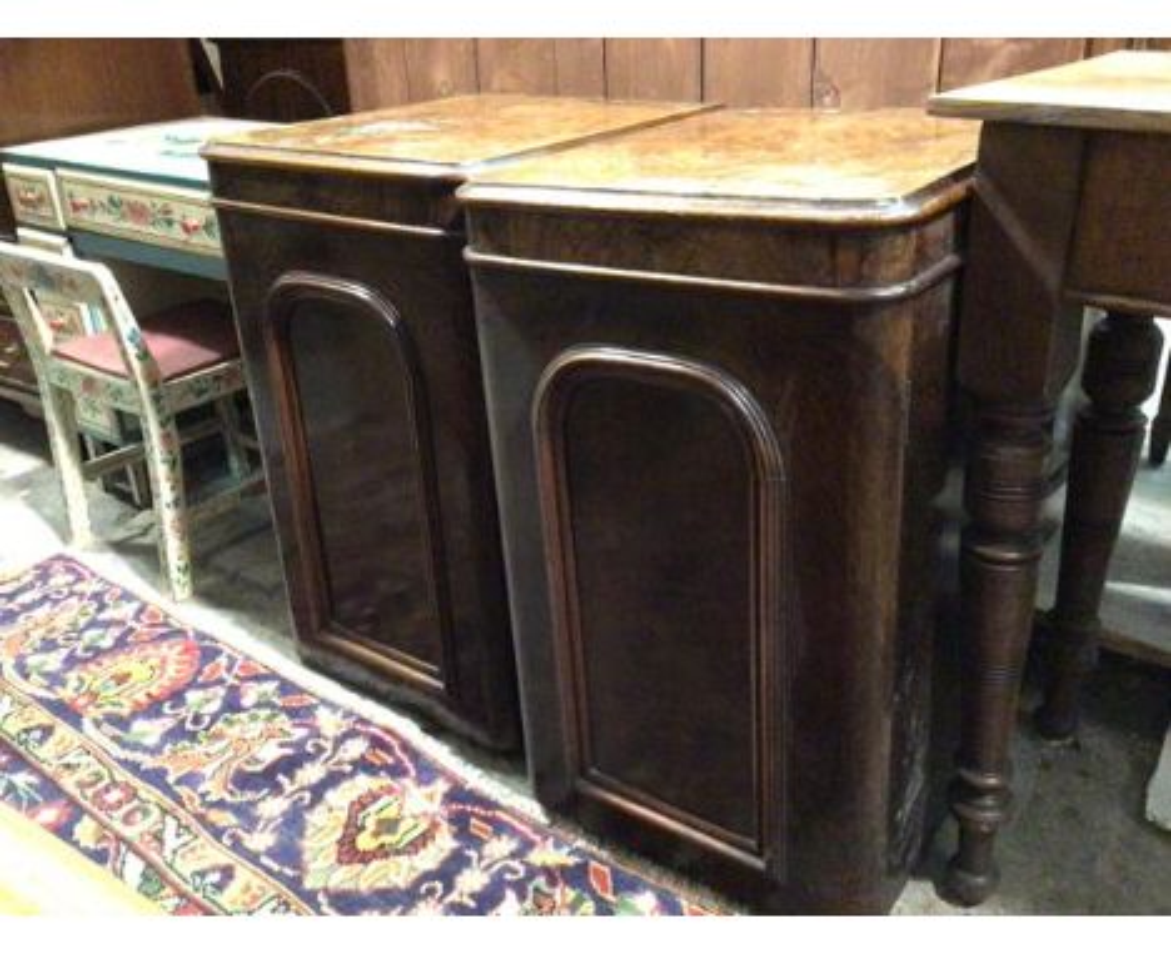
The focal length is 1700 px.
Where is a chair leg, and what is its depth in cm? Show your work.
Location: (168, 501)
Edges: (158, 419), (181, 599)
Size in the image = √((181 − 158)² + (599 − 419)²) = 181 px
True size ≈ 31.9 cm
Depth = focal length × true size ÷ size in the image = 1700 × 31.9 ÷ 181 = 299.6 cm
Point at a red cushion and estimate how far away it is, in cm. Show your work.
Location: (166, 341)
Edges: (58, 356), (233, 331)
Size in the image = √((233 − 58)² + (356 − 331)²) = 177 px
True size ≈ 31.7 cm
Depth = focal length × true size ÷ size in the image = 1700 × 31.7 ÷ 177 = 304.5 cm
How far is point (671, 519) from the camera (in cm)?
196.7
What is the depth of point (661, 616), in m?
2.038
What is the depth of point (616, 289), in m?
1.868
